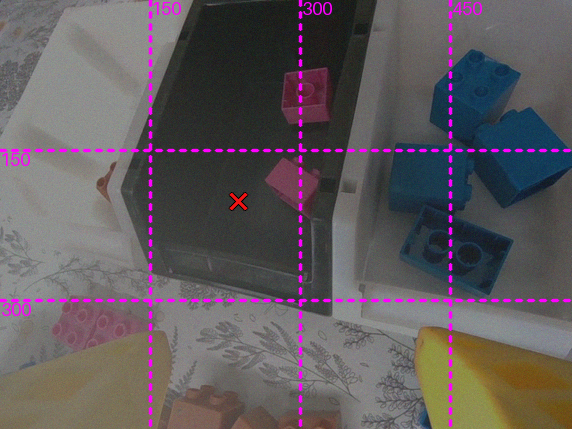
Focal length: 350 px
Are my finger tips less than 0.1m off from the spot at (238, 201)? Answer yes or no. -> no
